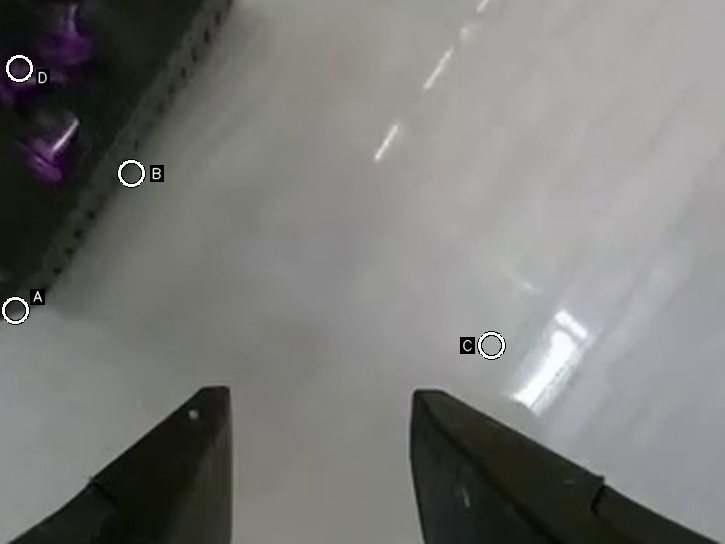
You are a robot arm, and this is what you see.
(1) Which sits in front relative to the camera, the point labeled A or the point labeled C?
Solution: The closer one is the point labeled A.
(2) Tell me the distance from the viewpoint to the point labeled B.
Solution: About 24.9 centimetres from the camera.
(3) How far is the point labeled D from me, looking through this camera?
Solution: Maybe 24.9 centimetres.
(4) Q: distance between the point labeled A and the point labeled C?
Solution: roughly 14.4 centimetres
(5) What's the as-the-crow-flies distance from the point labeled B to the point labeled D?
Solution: Somewhere around 5.5 centimetres.
